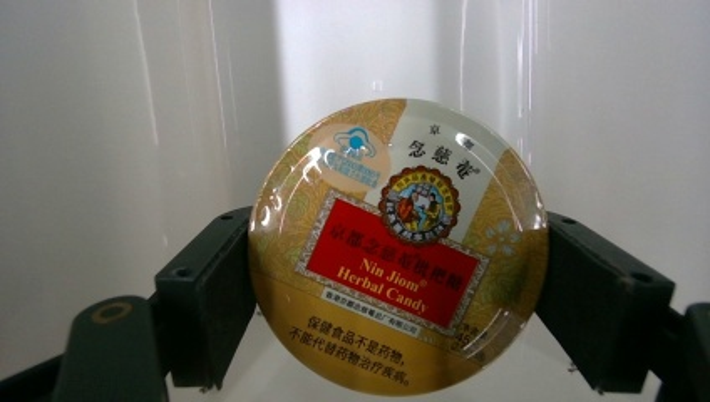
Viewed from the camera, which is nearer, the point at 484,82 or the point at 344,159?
the point at 344,159

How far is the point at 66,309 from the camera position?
0.621 ft

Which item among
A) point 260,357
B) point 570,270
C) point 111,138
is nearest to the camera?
point 570,270

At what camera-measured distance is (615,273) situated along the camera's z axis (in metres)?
0.07

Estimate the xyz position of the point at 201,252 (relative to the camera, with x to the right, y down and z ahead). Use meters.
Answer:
(-0.031, 0.010, 0.074)

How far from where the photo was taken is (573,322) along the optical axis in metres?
0.08

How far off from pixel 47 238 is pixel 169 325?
168 mm

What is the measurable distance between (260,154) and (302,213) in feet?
0.36

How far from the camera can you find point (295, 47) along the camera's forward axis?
17.4 cm

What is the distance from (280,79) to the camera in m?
0.18

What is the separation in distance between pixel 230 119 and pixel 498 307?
0.15 metres

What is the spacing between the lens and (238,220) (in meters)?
0.09

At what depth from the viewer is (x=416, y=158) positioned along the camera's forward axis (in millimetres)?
78

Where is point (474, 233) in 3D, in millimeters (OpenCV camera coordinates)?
(26, 7, 80)

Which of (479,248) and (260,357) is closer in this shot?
(479,248)

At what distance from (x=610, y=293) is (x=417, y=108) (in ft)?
0.17

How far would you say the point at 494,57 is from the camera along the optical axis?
0.586ft

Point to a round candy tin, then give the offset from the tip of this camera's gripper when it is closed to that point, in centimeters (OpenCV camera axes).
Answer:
[399,247], offset (0.1, 0.4, -3.1)
